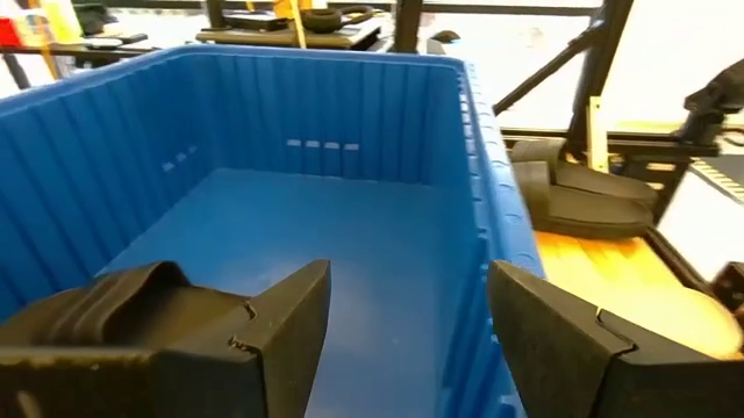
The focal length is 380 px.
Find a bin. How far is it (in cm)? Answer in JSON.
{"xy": [241, 161], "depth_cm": 63.1}
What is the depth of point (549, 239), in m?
0.50
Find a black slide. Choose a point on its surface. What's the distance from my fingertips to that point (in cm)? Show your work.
Where the fingertips would meet: pixel (410, 278), depth ≈ 11.0 cm
Black slide: pixel (572, 175), depth ≈ 59.3 cm
Ahead = object depth − fingertip depth = 59.3 − 11.0 = 48.3 cm
Right of the fingertips ≈ 30.2 cm
Down from the fingertips ≈ -7.8 cm
Distance = √(ahead² + right² + down²) = √(48.3² + 30.2² + (-7.8)²) = 57.5 cm
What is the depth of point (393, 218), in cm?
53.2
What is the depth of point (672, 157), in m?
0.73
